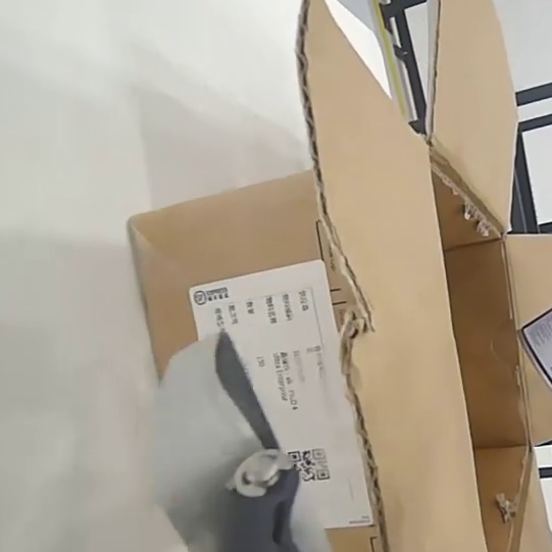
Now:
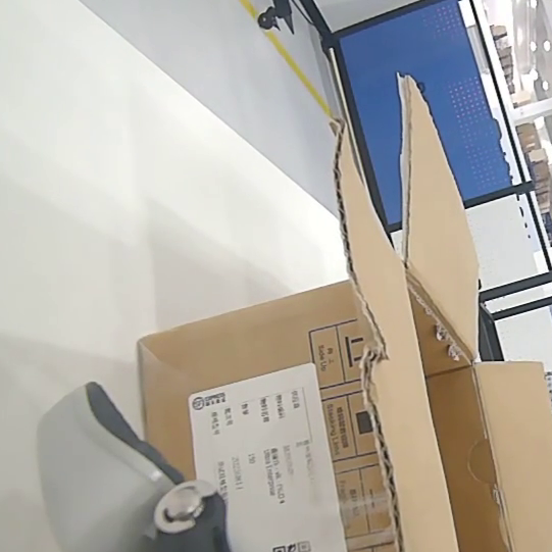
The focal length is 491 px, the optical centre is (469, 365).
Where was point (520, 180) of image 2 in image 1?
out of view
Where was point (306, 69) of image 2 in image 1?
out of view
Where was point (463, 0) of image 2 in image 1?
out of view
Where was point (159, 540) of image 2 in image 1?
on the gripper
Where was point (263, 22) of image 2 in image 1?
out of view
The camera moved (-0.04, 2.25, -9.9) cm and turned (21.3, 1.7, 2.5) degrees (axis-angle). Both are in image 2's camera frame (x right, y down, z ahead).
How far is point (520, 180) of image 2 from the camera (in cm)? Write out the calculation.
Match in image 1: out of view, so can't triangulate
Estimated depth: about 325.2 cm
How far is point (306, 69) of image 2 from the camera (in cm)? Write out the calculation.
Match in image 1: out of view, so can't triangulate
Estimated depth: about 289.6 cm
